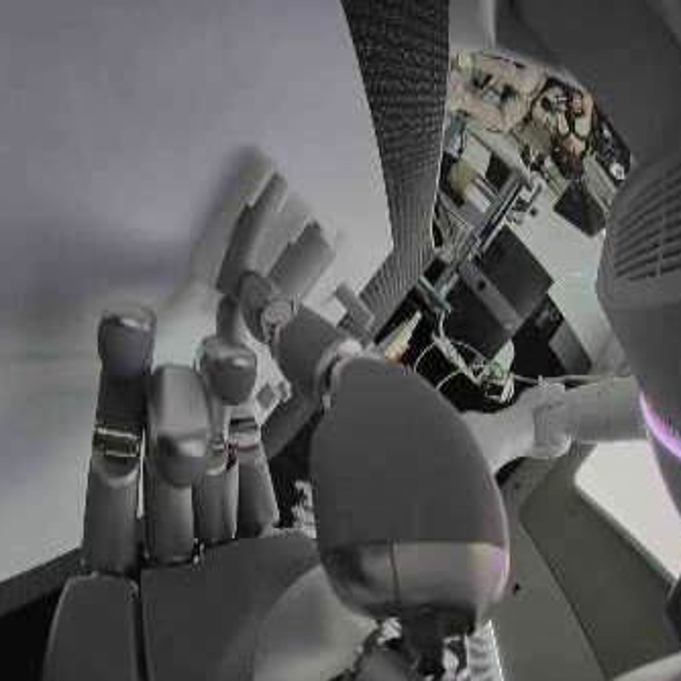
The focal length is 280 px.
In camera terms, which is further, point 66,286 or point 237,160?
point 237,160

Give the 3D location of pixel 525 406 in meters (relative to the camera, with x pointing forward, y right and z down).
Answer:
(0.493, 0.378, 0.096)

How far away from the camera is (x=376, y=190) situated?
22.2 cm

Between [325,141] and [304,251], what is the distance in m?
0.051

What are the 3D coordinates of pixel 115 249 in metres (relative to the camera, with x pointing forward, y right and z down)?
(0.075, -0.080, -0.029)

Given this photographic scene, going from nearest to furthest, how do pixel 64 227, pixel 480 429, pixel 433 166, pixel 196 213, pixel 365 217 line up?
pixel 64 227
pixel 196 213
pixel 365 217
pixel 433 166
pixel 480 429

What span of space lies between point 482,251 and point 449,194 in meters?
0.265

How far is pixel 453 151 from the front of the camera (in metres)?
1.163

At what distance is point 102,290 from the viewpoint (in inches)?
3.07

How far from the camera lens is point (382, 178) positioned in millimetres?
217

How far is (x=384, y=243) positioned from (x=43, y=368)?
1.067 feet

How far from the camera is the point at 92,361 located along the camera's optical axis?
88mm

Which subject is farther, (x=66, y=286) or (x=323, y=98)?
(x=323, y=98)

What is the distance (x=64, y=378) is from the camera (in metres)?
0.076

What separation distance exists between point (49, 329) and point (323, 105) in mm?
145

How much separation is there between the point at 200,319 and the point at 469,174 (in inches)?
58.53

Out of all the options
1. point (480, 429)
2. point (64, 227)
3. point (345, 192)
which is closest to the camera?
point (64, 227)

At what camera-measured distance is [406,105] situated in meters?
0.184

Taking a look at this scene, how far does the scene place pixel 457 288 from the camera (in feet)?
4.313

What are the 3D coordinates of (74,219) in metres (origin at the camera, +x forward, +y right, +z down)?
(0.056, -0.081, -0.034)

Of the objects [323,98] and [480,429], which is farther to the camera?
[480,429]

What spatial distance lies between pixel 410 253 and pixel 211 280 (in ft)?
1.360

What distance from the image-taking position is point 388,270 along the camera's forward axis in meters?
0.430
